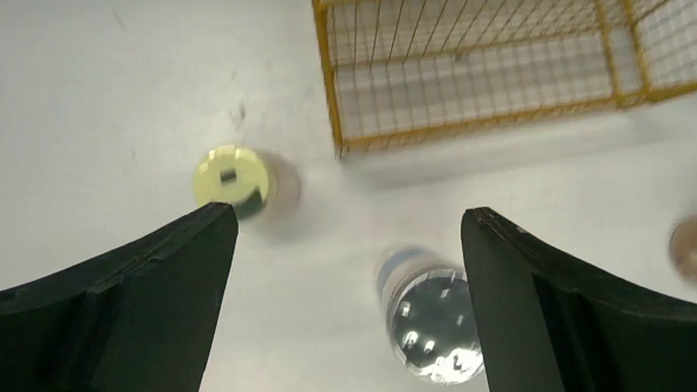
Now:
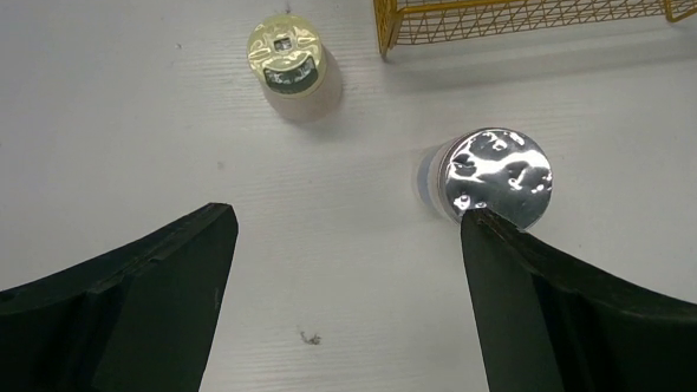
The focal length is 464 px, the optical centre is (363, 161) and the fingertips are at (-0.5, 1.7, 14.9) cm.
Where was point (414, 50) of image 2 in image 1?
[368, 153]
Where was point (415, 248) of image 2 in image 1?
[379, 351]
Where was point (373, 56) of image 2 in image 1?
[330, 154]
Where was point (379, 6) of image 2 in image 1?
[332, 109]
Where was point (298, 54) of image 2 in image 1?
[245, 186]
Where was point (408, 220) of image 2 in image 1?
[371, 323]
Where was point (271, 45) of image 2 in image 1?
[219, 179]
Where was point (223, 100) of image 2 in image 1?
[180, 207]
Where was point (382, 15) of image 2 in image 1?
[335, 118]
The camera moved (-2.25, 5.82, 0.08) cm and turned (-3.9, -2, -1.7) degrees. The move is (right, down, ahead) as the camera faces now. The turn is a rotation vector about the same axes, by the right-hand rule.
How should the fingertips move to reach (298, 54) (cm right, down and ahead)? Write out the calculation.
Same point in image 1: (245, 186)
Lens distortion: small
With the camera's turn undone = (245, 186) rotated by (3.9, 2, 1.7) degrees = (262, 151)
Parallax in y = 151 - 54 = 97 px
Pixels from centre = 151 - 161 = -10 px
Depth = (focal length * move down - pixels from centre * move ahead) / parallax = (464 * 5.82 - (-10) * 0.08) / 97 = (2700.48 - (-0.8)) / 97 = 2701.28 / 97 = 27.8 cm
Right of the camera = (x - centre x) * depth / focal length = (298 - 363) * 27.8 / 464 = -3.9 cm
Down from the camera = (y - centre y) * depth / focal length = (54 - 161) * 27.8 / 464 = -6.4 cm
Offset = (right, down, depth) - fingertips = (-3.9, -6.4, 27.8) - (-0.5, 1.7, 14.9) = (-3.4, -8.1, 12.9) cm
Would the fingertips close on that exact spot? no
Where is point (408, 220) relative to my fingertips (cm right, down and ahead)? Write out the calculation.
Same point in image 1: (371, 323)
Lens distortion: small
With the camera's turn undone = (371, 323) rotated by (3.9, 2, 1.7) degrees = (383, 289)
Parallax in y = 289 - 220 = 69 px
Pixels from centre = 289 - 161 = 128 px
Depth = (focal length * move down - pixels from centre * move ahead) / parallax = (464 * 5.82 - 128 * 0.08) / 69 = (2700.48 - 10.24) / 69 = 2690.24 / 69 = 39.0 cm
Right of the camera = (x - centre x) * depth / focal length = (408 - 363) * 39.0 / 464 = 3.8 cm
Down from the camera = (y - centre y) * depth / focal length = (220 - 161) * 39.0 / 464 = 5.0 cm
Offset = (right, down, depth) - fingertips = (3.8, 5.0, 39.0) - (-0.5, 1.7, 14.9) = (4.3, 3.3, 24.1) cm
Would the fingertips close on that exact spot? no
